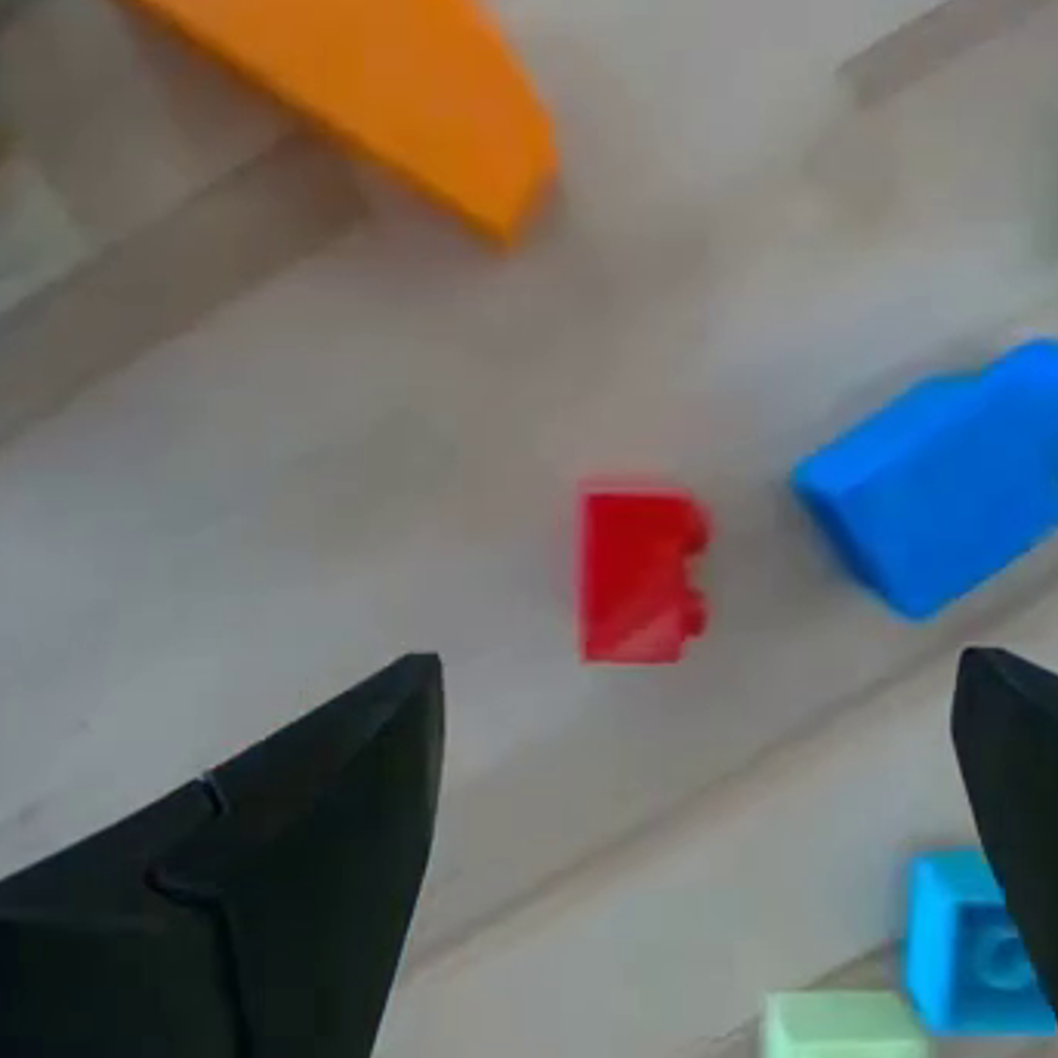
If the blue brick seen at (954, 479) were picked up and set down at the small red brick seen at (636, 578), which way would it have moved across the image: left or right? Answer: Left
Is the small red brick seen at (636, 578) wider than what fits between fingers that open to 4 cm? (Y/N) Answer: N
